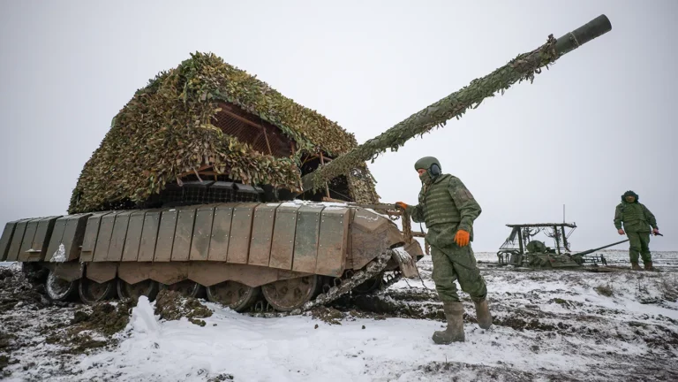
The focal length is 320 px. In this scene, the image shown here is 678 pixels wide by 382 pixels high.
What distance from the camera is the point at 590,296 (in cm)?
562

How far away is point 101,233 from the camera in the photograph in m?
6.84

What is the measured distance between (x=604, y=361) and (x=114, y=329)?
16.8 ft

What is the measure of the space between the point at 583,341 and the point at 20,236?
11858 millimetres

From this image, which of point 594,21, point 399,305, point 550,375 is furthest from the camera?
point 399,305

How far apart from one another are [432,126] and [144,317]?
184 inches

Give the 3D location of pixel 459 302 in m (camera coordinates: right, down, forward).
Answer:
(1.29, 1.20, 3.45)

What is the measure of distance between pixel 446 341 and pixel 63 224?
8711 mm

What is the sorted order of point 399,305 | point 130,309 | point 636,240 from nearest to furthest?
point 130,309
point 399,305
point 636,240

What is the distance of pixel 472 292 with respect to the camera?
355 centimetres

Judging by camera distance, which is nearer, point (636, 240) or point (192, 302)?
point (192, 302)

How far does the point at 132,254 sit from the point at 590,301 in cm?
816

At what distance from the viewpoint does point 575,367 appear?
2678mm

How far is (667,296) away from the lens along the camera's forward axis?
17.4 ft

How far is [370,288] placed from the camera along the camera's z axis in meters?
6.35

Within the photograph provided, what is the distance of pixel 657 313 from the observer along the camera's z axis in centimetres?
440

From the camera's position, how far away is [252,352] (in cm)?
318

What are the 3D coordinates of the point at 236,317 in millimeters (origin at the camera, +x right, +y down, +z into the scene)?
(-1528, 1870, 4773)

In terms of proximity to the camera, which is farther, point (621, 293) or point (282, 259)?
point (621, 293)

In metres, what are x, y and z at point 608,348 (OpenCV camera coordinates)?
(2.66, 1.55, 3.16)

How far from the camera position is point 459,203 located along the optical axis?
349 centimetres

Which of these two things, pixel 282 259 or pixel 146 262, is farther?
pixel 146 262

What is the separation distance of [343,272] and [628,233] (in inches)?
332
